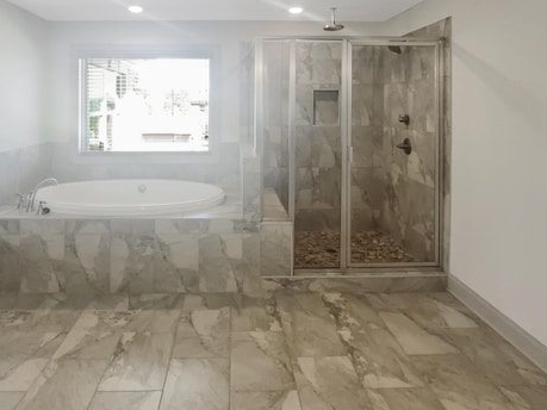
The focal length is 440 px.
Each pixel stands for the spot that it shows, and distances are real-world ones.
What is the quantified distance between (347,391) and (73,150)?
3766mm

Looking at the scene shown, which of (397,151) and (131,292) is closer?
(131,292)

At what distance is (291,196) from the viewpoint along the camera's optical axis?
3.72 m

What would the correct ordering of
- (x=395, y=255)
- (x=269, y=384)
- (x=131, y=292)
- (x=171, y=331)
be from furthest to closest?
(x=395, y=255), (x=131, y=292), (x=171, y=331), (x=269, y=384)

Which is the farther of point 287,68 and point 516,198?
point 287,68

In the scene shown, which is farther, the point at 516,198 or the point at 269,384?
the point at 516,198

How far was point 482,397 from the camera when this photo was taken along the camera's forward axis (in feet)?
7.28

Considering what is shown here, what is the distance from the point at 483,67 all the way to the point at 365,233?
76.8 inches

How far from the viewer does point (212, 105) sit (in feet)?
15.2

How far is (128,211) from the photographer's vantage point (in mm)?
3296

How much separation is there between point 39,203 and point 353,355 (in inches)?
100

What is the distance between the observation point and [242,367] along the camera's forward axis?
7.73ft

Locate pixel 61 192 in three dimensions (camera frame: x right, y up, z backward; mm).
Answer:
(-2103, 123, -4225)

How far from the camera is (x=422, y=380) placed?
233 cm

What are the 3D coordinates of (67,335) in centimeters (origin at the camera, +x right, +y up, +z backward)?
(-125, -79, -262)

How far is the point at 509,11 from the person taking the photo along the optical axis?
2701 millimetres

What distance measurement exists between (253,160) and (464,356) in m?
1.84

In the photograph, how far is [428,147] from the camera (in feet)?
12.5

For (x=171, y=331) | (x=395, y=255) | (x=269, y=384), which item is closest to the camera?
(x=269, y=384)

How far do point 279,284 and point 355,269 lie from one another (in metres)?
0.64

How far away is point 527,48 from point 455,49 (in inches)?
31.6

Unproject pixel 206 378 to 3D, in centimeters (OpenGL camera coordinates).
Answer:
(-34, -87, -225)

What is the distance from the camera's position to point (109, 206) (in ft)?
10.9
